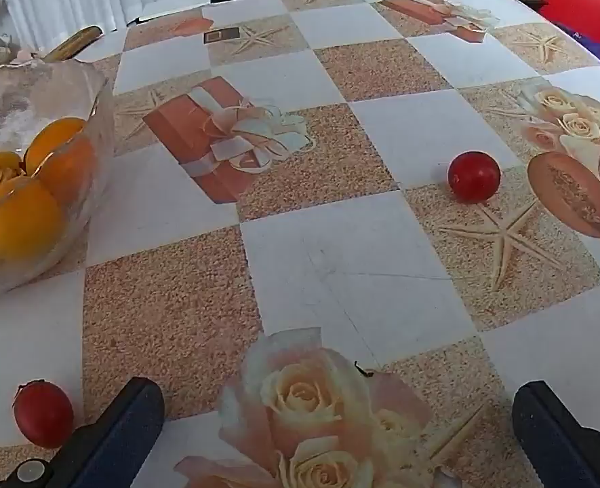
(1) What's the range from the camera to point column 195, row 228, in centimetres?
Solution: Maybe 15.6 cm.
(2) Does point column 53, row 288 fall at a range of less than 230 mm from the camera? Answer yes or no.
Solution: yes
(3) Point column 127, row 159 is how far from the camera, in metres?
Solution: It's roughly 0.188 m from the lens.
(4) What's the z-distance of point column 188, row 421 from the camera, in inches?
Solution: That's 4.4 in.
